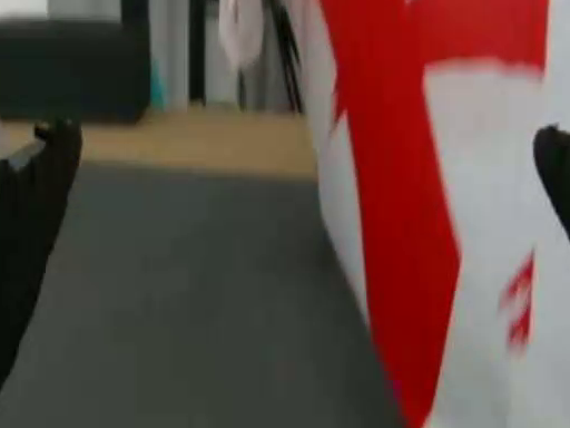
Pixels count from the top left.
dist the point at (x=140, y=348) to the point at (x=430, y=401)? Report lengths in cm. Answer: 16.1 cm.
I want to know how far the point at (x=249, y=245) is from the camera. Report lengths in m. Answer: 0.403 m.
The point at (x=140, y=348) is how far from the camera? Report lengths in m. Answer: 0.295 m.
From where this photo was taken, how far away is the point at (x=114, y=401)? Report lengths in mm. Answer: 260 mm.
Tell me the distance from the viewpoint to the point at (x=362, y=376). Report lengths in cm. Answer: 28.2 cm.
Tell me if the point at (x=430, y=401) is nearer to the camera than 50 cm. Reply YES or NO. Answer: YES.
